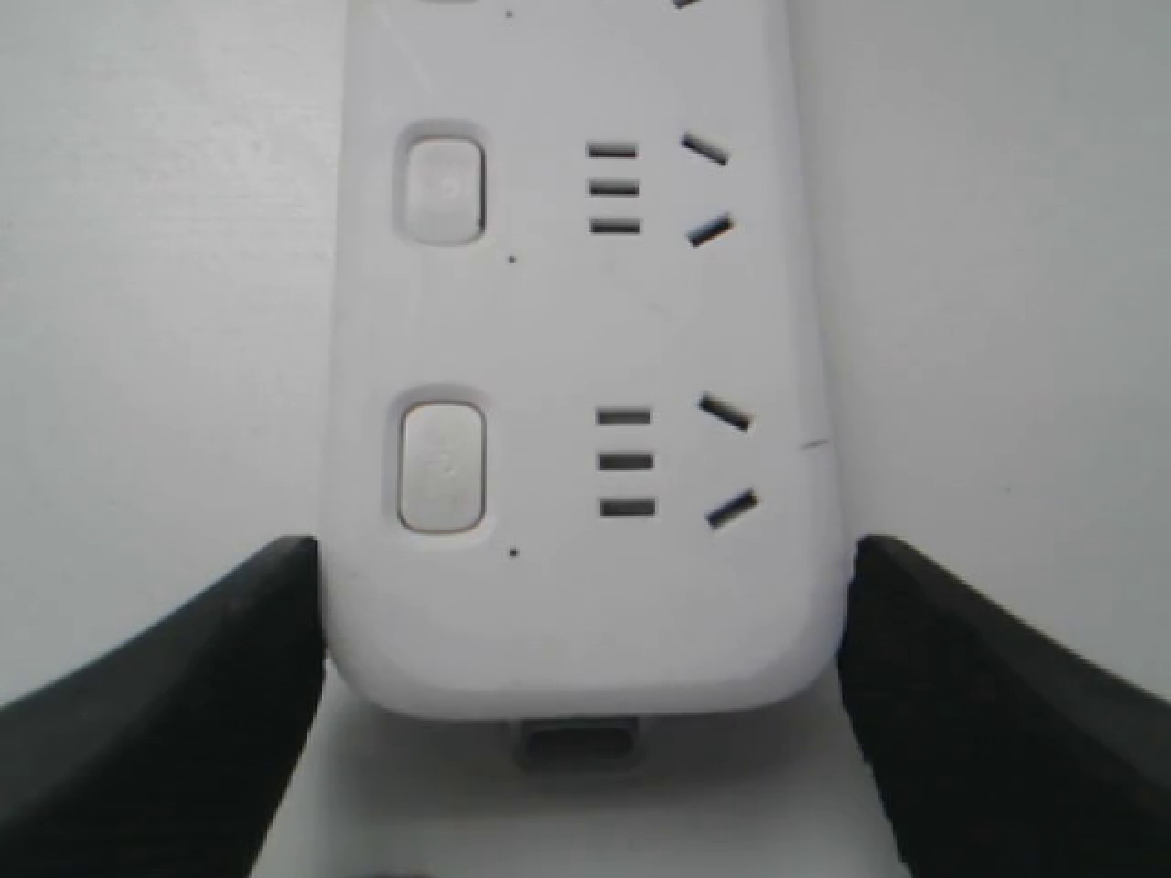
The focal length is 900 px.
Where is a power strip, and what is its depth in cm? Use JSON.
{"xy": [582, 522], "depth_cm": 12.1}
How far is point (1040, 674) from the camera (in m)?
0.08
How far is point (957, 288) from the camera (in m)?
0.17
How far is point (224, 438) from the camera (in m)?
0.15
